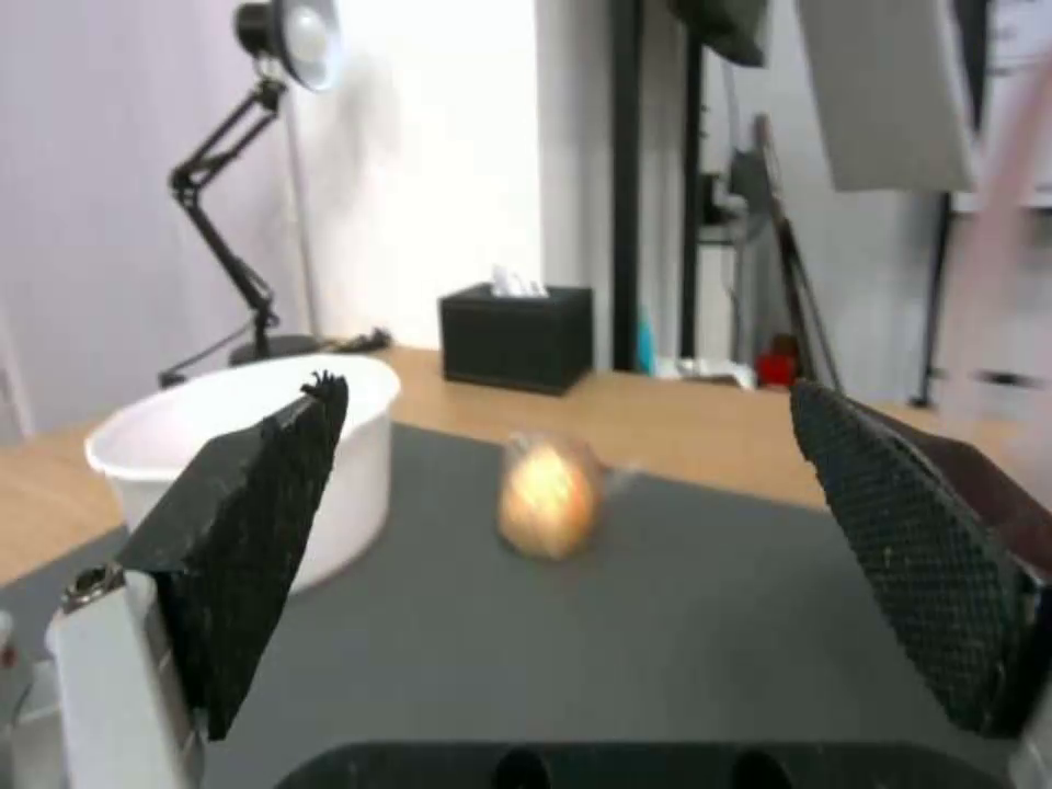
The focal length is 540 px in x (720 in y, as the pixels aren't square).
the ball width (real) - 8.2 cm
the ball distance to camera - 41.5 cm
